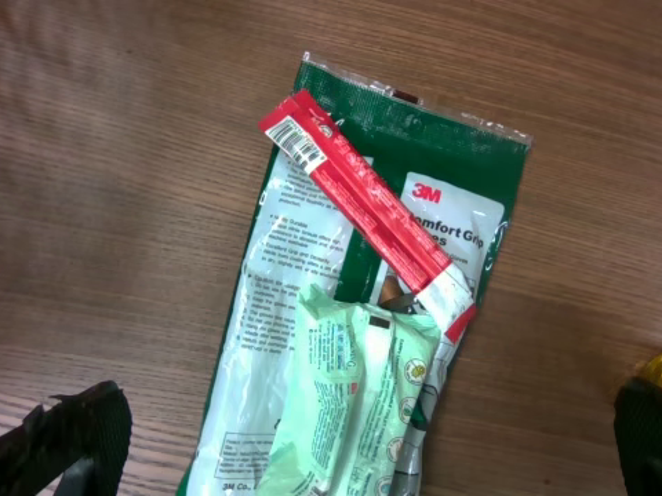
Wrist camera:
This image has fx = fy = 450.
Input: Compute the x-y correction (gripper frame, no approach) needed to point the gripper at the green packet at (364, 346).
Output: left by 9 millimeters, then down by 67 millimeters
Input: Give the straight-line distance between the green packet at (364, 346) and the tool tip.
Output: approx. 125 millimeters
